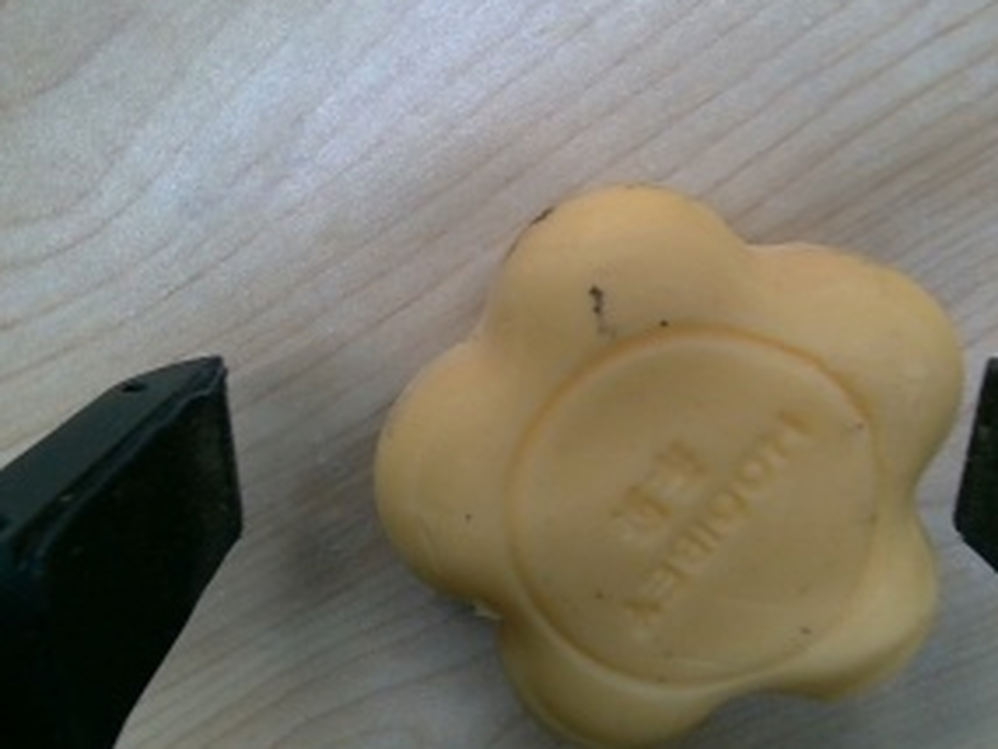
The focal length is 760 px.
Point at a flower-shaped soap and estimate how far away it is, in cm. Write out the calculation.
Position in the image: (656, 453)
Opposite edges: (408, 391), (934, 573)
Apparent size = sqrt((934 - 408)^2 + (573 - 391)^2) = 557 px
Physical size ≈ 6.0 cm
Depth = focal length * physical size / apparent size = 760 * 6.0 / 557 = 8.2 cm
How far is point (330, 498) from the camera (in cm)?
11.3
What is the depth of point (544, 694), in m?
0.083
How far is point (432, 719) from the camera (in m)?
0.120
